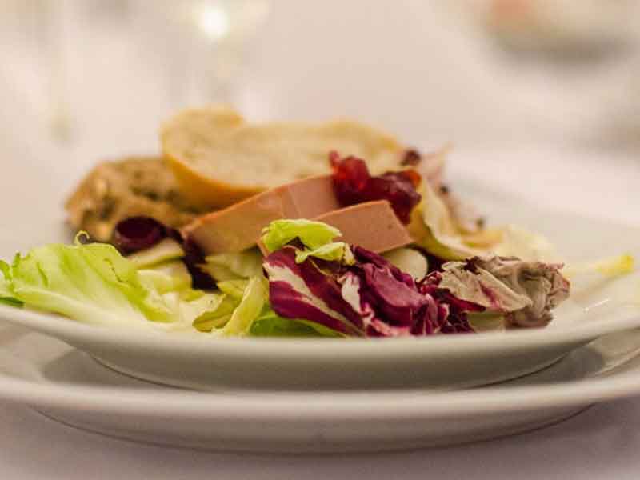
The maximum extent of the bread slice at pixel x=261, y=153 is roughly 4 inches.
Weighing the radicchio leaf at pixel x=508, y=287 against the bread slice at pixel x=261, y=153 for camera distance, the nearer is the radicchio leaf.
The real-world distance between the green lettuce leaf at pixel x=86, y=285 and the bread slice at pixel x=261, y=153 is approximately 8 inches.
